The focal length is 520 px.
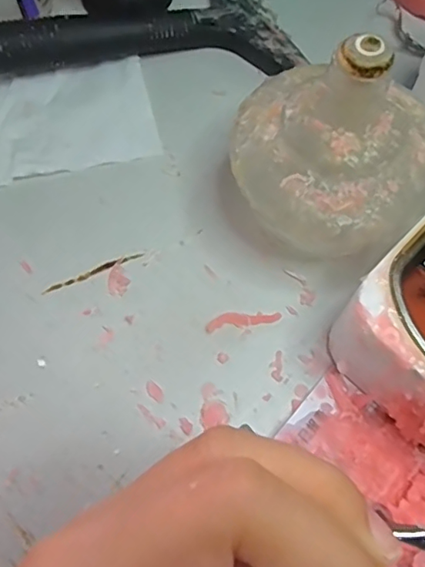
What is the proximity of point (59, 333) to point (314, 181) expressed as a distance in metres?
0.138

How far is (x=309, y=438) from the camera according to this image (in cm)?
22.3

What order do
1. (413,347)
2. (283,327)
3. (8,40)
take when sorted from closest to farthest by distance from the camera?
(413,347), (283,327), (8,40)

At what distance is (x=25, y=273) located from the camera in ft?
0.857

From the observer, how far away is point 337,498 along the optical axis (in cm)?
10.8

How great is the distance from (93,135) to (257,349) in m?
0.155

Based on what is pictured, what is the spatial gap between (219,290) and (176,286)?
0.84 inches

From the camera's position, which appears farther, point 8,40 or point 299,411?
point 8,40

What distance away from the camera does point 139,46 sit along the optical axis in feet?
1.019

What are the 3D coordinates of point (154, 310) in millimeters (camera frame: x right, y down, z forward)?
(-29, 13, 255)

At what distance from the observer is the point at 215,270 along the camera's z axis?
26.4 centimetres

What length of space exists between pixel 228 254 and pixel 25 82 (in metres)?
0.162

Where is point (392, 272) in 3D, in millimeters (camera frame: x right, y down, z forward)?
(71, -4, 205)

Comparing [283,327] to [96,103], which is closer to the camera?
[283,327]

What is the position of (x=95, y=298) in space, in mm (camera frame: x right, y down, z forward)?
(-58, 7, 257)

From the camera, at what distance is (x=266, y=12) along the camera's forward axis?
0.331 m

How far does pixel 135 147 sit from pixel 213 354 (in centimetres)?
12.9

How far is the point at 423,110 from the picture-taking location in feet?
0.758

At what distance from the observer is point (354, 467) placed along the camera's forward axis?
0.719ft

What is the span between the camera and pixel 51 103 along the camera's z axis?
30.6 cm

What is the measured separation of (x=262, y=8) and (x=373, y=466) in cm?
27.9

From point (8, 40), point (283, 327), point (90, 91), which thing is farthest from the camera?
point (90, 91)

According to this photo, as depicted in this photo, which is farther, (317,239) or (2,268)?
(2,268)
